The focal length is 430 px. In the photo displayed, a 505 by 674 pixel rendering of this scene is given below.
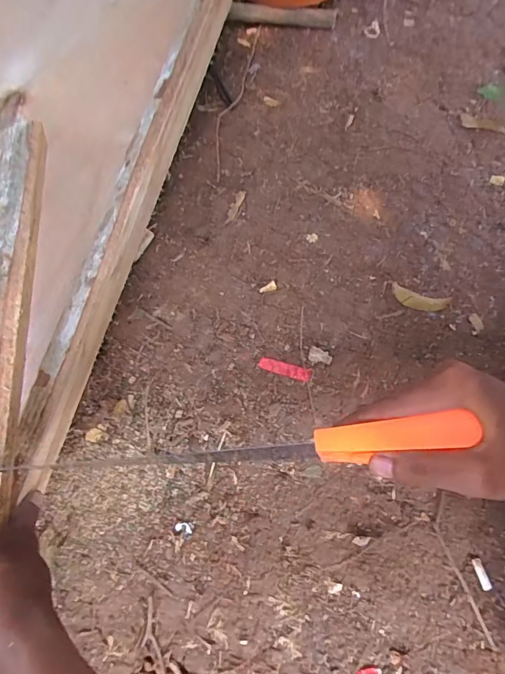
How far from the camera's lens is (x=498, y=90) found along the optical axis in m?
0.598

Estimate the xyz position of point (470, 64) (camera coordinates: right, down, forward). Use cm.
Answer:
(31.0, -38.8, 61.2)

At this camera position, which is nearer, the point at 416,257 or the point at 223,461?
the point at 223,461

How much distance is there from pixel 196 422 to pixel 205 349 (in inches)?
3.16

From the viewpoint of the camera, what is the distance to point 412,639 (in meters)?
0.404

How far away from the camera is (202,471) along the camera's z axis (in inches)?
17.66

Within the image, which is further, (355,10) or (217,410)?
(355,10)

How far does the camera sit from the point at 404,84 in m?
0.598

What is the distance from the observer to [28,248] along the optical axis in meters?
0.398

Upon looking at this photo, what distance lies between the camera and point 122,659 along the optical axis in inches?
15.77

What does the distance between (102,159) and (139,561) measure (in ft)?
1.484

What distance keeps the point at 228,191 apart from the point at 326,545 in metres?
0.423

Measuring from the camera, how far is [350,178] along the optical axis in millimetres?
555

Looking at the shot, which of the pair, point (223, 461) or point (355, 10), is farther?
point (355, 10)

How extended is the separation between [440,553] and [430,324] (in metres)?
0.239

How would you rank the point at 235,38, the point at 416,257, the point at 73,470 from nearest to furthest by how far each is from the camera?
the point at 73,470 < the point at 416,257 < the point at 235,38

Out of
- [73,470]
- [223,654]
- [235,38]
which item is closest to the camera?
[223,654]

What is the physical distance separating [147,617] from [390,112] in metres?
0.657

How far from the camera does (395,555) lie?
42.4 centimetres

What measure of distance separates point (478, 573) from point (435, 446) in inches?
10.11

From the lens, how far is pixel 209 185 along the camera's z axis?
21.62 inches

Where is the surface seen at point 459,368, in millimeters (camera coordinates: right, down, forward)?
(124, 19, 257)

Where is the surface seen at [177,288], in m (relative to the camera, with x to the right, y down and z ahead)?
(-0.087, -0.057, 0.502)
